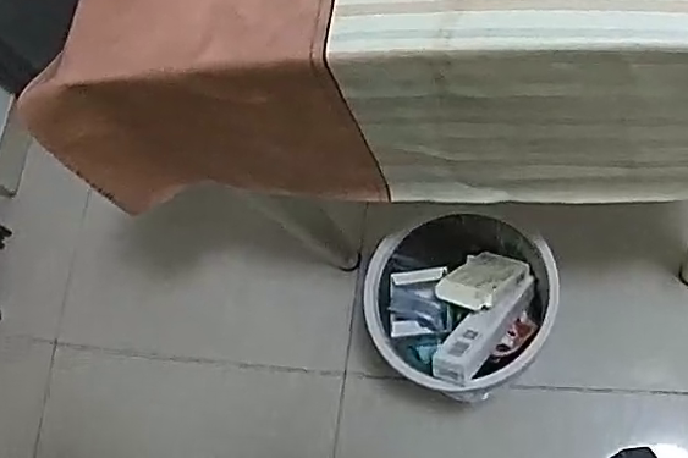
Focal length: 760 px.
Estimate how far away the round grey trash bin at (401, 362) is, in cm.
98.5
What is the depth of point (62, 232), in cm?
150.0
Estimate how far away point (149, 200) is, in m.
0.839
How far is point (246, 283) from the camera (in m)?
1.311
